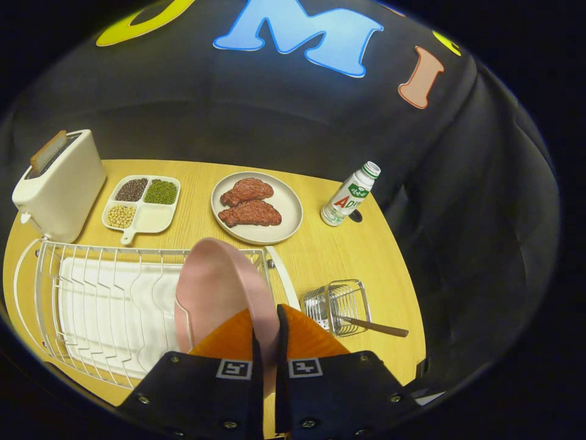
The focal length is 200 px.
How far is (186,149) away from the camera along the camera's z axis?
45.6 cm

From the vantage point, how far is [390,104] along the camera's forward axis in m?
0.424

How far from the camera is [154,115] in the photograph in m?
0.339

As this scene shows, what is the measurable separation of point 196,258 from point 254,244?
17.0cm

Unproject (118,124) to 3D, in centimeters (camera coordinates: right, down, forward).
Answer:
(-44.3, -30.0, 30.8)

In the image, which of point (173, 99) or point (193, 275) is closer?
point (193, 275)

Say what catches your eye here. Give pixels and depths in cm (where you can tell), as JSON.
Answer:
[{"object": "small white bottle", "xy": [349, 195], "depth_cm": 41.0}, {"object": "small wire basket", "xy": [339, 302]}, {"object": "white wire dish rack", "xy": [105, 305]}, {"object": "white toaster", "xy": [58, 186]}, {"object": "dark wooden handle", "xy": [376, 327]}, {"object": "pink plate", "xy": [215, 287]}]

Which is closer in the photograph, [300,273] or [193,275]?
[193,275]

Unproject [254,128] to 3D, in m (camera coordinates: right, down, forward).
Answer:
(-0.092, -0.270, 0.453)

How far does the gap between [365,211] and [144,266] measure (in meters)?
0.588

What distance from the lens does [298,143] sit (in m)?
0.514

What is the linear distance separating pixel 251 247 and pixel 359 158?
480mm

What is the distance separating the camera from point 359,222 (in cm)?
54.6

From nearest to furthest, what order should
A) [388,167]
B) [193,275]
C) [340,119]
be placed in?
[193,275] < [340,119] < [388,167]

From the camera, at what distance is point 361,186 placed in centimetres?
38.8

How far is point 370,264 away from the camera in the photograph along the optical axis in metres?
0.459

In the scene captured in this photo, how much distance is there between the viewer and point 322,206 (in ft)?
1.756

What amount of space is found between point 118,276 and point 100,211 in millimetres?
194
